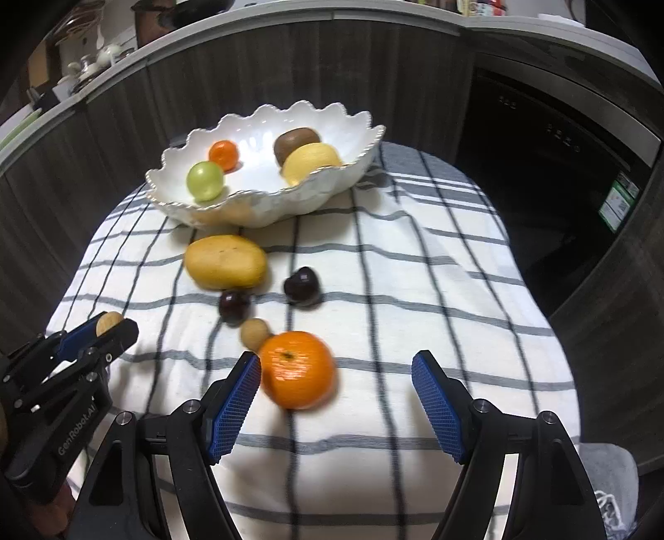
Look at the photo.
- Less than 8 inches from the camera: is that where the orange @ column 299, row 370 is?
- yes
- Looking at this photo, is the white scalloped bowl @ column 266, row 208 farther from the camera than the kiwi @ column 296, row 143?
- no
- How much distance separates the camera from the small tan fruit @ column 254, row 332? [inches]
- about 6.3 inches
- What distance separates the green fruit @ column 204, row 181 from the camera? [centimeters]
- about 24.2 centimeters
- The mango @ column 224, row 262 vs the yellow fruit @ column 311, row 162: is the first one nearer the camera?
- yes
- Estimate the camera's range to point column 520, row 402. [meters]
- about 0.136 meters
